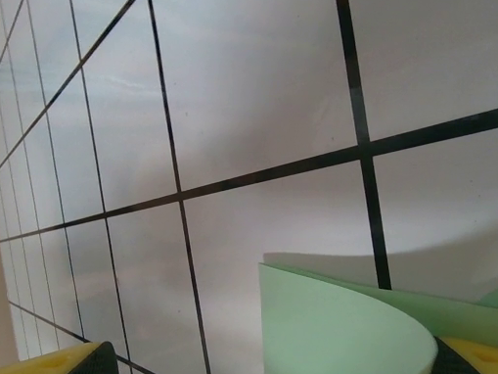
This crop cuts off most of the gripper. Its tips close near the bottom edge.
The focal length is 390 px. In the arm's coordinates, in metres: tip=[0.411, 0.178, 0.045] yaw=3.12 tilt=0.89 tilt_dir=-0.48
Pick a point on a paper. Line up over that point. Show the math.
Paper: at (349, 360)
Going straight down, the gripper lands at: (345, 327)
Error right in the image ≈ 0.002 m
Error up in the image ≈ -0.010 m
Image right, in the arm's axes = (cos(yaw), sin(yaw)) = (cos(3.12), sin(3.12)) = (-1.000, 0.022)
Image up, in the arm's axes = (-sin(yaw), cos(yaw)) = (-0.022, -1.000)
Move = error right · image right + error up · image up = 0.002 · (-1.000, 0.022) + (-0.010) · (-0.022, -1.000) = (-0.002, 0.010) m
Goal = tip + move = (0.411, 0.178) + (-0.002, 0.010) = (0.409, 0.188) m
Distance to move = √((-0.002)² + 0.010²) = 0.010 m
Lined up to begin with (within 0.02 m)? 0.010 < 0.02, so yes
